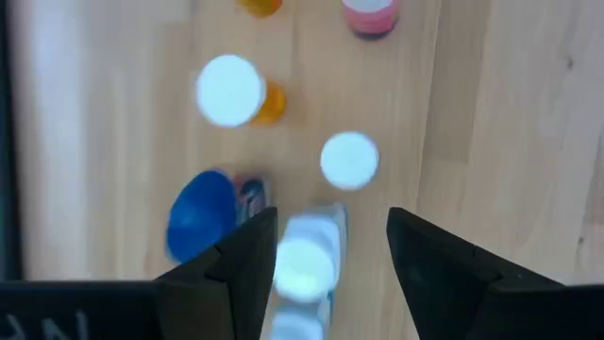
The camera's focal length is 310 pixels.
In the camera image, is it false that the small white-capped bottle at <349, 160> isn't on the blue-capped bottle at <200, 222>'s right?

yes

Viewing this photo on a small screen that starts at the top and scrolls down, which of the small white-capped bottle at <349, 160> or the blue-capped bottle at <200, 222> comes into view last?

the blue-capped bottle

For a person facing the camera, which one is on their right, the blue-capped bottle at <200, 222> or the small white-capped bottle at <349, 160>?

the blue-capped bottle

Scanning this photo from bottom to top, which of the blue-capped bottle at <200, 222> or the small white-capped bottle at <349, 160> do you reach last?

the small white-capped bottle

